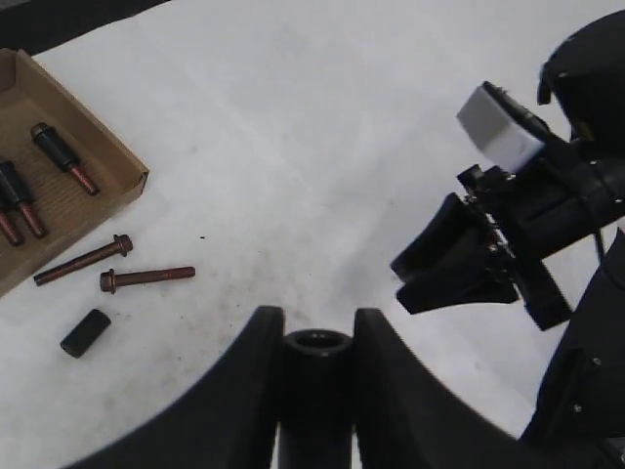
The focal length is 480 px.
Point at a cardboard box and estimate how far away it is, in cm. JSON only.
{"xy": [33, 98], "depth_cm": 42.7}
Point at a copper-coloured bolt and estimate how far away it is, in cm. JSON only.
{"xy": [122, 244], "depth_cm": 39.3}
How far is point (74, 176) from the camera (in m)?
0.408
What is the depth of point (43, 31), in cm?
46.5
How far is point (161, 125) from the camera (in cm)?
47.3
